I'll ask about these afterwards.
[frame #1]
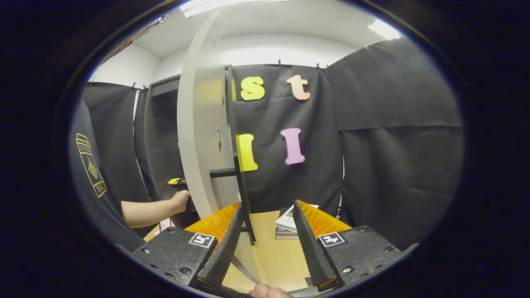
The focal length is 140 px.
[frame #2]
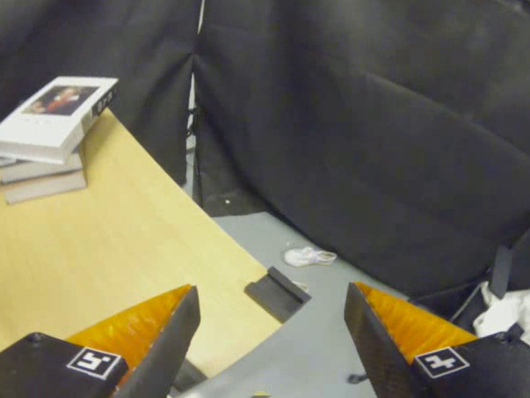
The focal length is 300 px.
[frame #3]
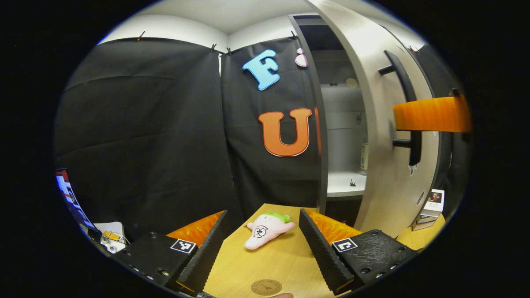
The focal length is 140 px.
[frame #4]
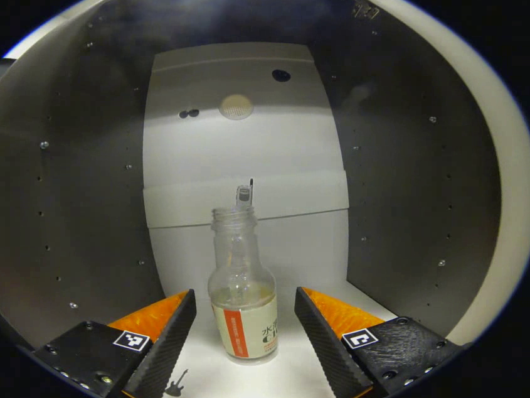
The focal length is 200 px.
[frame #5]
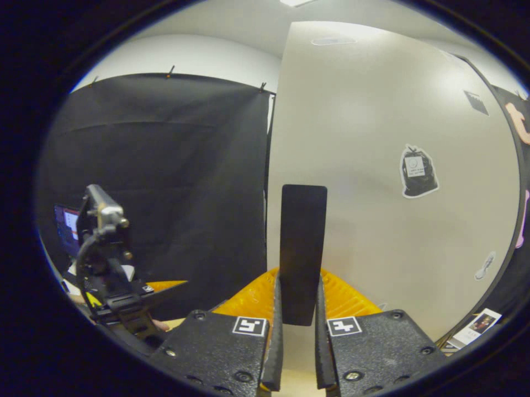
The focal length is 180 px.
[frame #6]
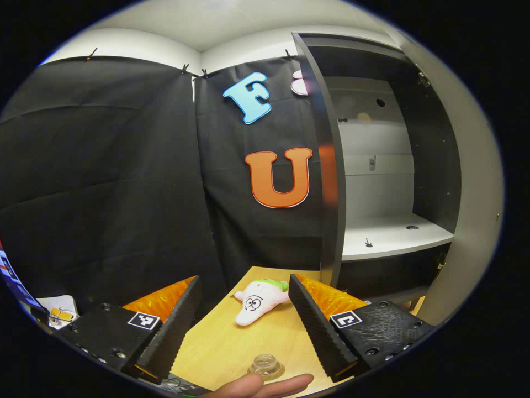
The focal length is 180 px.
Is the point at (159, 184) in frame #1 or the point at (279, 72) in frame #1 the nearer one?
the point at (159, 184) in frame #1

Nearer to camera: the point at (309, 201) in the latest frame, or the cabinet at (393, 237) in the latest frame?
the cabinet at (393, 237) in the latest frame

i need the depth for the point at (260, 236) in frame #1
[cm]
57.8 cm

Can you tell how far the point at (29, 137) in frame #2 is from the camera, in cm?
31.8 cm

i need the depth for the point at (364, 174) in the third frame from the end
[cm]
26.0 cm

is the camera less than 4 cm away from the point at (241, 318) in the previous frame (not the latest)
no

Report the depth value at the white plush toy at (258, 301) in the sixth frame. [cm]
45.8 cm

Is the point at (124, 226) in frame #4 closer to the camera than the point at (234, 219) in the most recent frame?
yes

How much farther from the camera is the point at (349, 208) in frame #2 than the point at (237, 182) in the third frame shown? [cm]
16.2 cm

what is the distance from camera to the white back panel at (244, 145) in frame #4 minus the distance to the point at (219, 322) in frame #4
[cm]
15.9 cm

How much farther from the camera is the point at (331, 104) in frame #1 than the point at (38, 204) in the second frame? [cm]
74.3 cm

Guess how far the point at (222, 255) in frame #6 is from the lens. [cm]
88.1 cm

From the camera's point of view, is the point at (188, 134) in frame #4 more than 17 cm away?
yes

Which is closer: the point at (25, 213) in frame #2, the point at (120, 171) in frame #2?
the point at (25, 213) in frame #2

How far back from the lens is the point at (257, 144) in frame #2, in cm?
110.5 cm

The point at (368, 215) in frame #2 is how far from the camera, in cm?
103.0 cm

